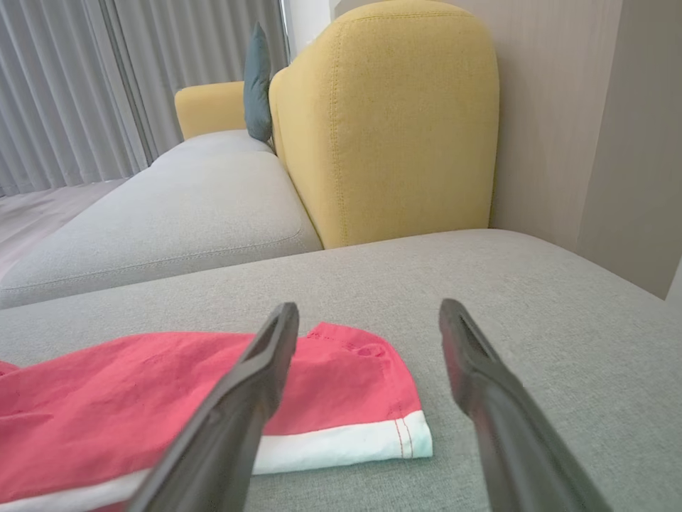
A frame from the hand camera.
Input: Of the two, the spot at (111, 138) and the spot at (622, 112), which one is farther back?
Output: The spot at (111, 138).
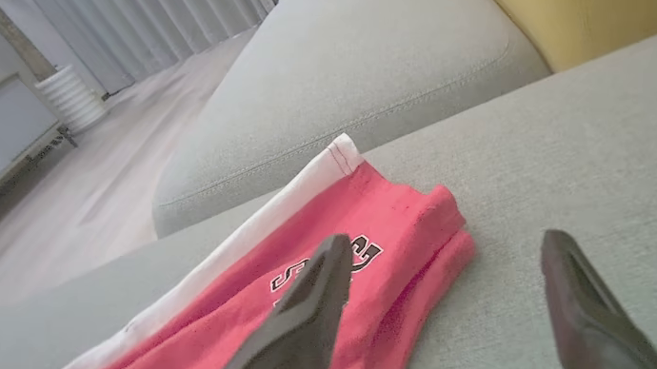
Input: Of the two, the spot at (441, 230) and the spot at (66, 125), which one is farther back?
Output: The spot at (66, 125).
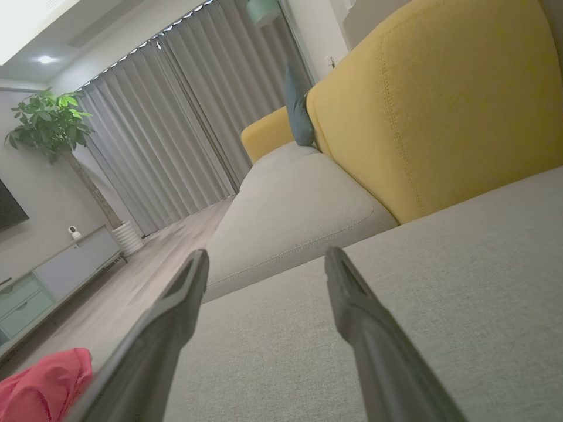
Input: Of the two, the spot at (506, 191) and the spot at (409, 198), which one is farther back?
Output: The spot at (409, 198).
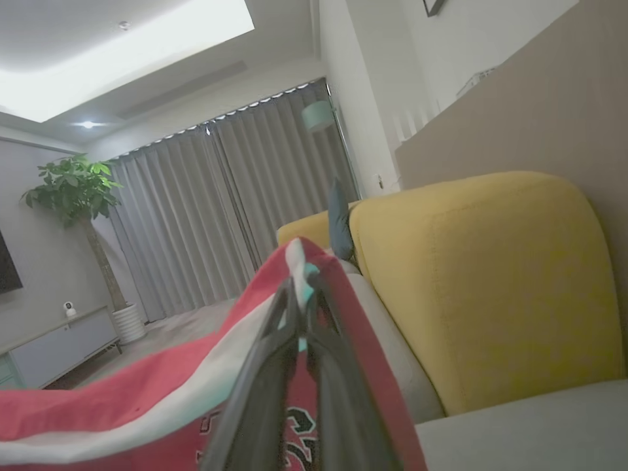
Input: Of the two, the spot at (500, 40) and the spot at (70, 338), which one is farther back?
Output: The spot at (70, 338).
